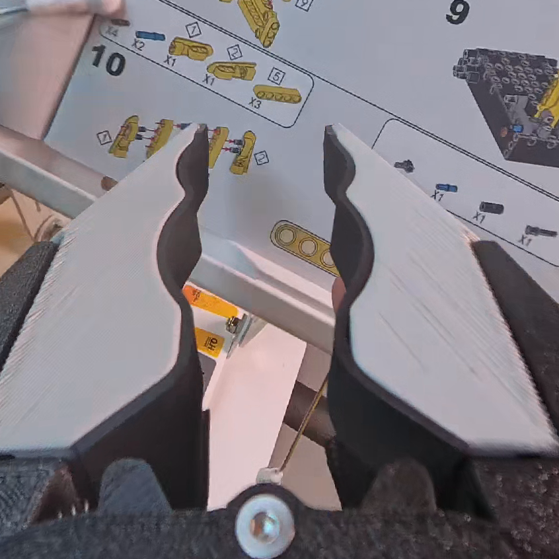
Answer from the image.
Pixel x=261, y=157: more than 200 millimeters from the lens or not? Answer yes or no.
No
The thin pin at x=48, y=6: more than 70 millimeters from the lens or not? Answer yes or no.
Yes
Pixel x=237, y=347: more than 800 millimeters from the lens or not? Answer yes or no.
No
Pixel x=310, y=271: more than 300 millimeters from the lens or not? Answer yes or no.
No
Pixel x=357, y=343: more than 100 millimeters from the lens or not? Answer yes or no.
No
Pixel x=45, y=306: more than 50 millimeters from the lens or not? Answer yes or no.
Yes
Pixel x=316, y=153 is how far from the camera? No need to be exact.
167 millimeters
How far away from the viewer does pixel x=155, y=303 sit? No need to be exact.
83 millimeters
